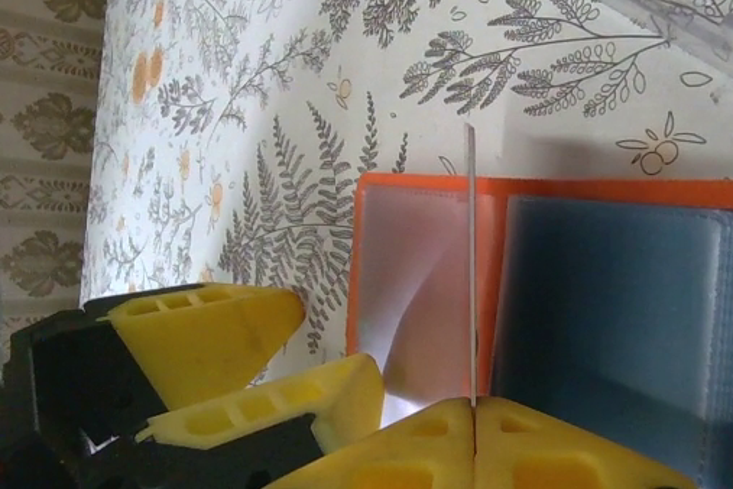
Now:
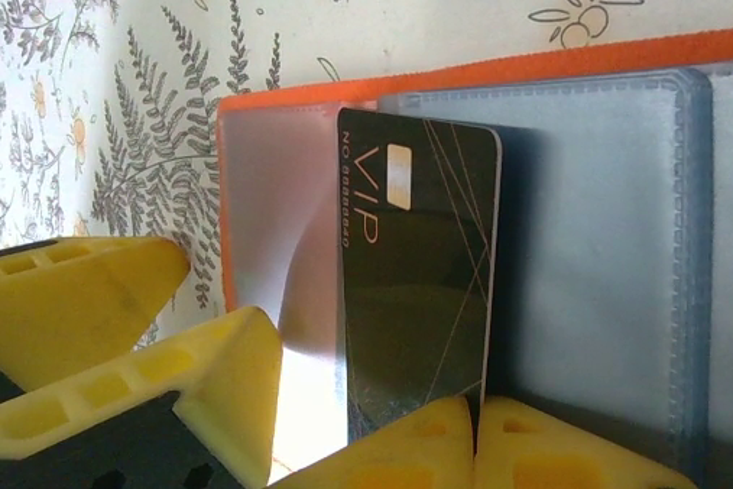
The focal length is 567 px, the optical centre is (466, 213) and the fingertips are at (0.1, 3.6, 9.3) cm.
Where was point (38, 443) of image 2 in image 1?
[214, 440]
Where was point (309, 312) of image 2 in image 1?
[412, 363]
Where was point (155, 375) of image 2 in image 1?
[294, 399]
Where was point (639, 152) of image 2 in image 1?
[690, 271]
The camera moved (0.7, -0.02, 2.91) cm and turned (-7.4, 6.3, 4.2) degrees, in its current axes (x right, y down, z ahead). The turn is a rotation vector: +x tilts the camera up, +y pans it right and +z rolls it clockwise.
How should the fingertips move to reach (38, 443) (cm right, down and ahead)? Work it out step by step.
Same point in image 1: (214, 440)
Lens distortion: small
Without the rotation = (214, 440) rotated by (7.4, -6.3, -4.2) degrees = (164, 388)
Disparity in x = 164 - 38 = 126 px
Pixels from centre = 164 - 466 = -302 px
Depth = (focal length * move right - pixels from centre * move ahead) / disparity = (567 * 0.7 - (-302) * 2.91) / 126 = (396.9 - (-878.82)) / 126 = 1275.72 / 126 = 10.1 cm
Right of the camera = (x - centre x) * depth / focal length = (38 - 466) * 10.1 / 567 = -7.6 cm
Down from the camera = (y - centre y) * depth / focal length = (443 - 213) * 10.1 / 567 = 4.1 cm
Offset = (right, down, depth) - fingertips = (-7.6, 4.1, 10.1) - (0.1, 3.6, 9.3) = (-7.7, 0.5, 0.8) cm
Between the fingers? no
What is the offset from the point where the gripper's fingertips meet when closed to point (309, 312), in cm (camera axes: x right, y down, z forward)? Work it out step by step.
Same point in image 1: (412, 363)
Lens distortion: small
Without the rotation = (412, 363) rotated by (7.4, -6.3, -4.2) degrees = (359, 294)
Disparity in x = 359 - 309 = 50 px
Pixels from centre = 359 - 466 = -107 px
Depth = (focal length * move right - pixels from centre * move ahead) / disparity = (567 * 0.7 - (-107) * 2.91) / 50 = (396.9 - (-311.37)) / 50 = 708.27 / 50 = 14.2 cm
Right of the camera = (x - centre x) * depth / focal length = (309 - 466) * 14.2 / 567 = -3.9 cm
Down from the camera = (y - centre y) * depth / focal length = (312 - 213) * 14.2 / 567 = 2.5 cm
Offset = (right, down, depth) - fingertips = (-3.9, 2.5, 14.2) - (0.1, 3.6, 9.3) = (-4.0, -1.1, 4.9) cm
Between the fingers? no
